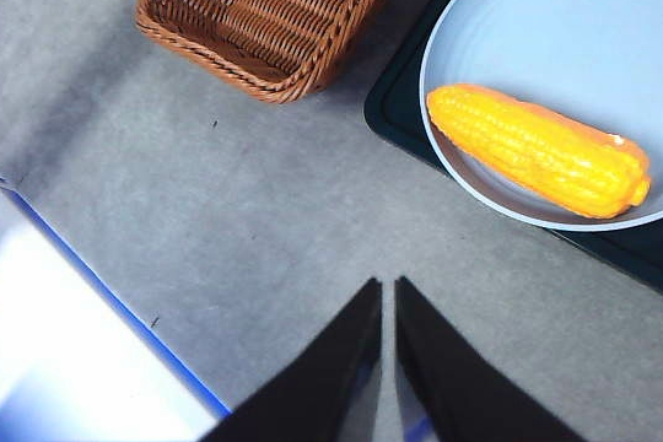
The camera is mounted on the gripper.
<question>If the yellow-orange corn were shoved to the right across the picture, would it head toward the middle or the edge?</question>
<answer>The edge.</answer>
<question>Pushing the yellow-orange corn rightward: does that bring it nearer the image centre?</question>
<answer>No.</answer>
